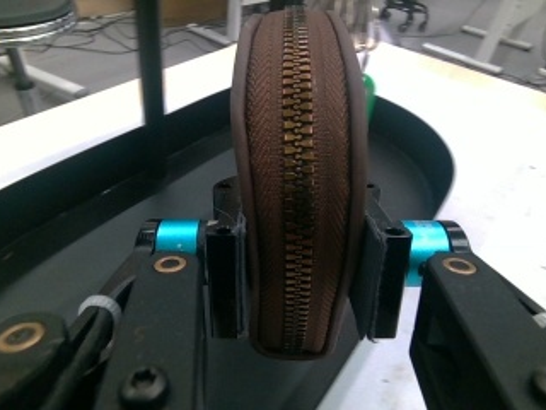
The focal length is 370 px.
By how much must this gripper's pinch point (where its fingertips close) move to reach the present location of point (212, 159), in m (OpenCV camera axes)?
(-0.045, -0.036, 0.122)

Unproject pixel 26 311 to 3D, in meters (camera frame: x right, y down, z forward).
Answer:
(-0.102, 0.044, 0.148)

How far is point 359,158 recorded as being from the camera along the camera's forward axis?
0.257ft

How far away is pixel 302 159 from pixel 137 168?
6.17 inches

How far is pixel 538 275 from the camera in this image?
19.9 centimetres

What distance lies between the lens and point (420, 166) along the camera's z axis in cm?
24.9

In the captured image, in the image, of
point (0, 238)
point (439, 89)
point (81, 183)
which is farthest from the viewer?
point (439, 89)

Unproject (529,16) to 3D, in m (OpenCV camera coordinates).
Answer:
(1.669, -1.229, 2.448)

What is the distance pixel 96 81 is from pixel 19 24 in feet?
2.979

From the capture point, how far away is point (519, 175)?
26.9cm

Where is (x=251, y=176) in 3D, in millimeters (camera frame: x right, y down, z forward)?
(-5, -6, 79)

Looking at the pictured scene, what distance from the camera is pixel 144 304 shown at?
61mm

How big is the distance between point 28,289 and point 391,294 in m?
0.152

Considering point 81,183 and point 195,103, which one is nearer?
point 81,183

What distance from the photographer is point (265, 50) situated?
7.7cm

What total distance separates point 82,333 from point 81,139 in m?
0.240

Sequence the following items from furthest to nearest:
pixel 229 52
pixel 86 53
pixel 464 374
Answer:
pixel 86 53 > pixel 229 52 > pixel 464 374

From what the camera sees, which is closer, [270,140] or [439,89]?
[270,140]

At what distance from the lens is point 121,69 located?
1707mm

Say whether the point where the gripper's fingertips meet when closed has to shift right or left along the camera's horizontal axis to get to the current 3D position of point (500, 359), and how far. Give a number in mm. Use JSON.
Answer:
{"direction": "right", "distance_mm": 25}

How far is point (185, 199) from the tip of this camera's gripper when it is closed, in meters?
0.110

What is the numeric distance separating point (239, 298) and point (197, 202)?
0.424ft

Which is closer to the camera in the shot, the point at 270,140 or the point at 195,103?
the point at 270,140

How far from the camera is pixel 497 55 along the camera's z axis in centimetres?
244.1

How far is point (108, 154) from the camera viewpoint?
0.190m

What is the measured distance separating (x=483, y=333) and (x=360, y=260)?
0.113 feet

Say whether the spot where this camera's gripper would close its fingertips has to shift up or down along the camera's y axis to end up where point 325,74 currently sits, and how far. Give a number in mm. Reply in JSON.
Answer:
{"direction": "up", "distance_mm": 34}
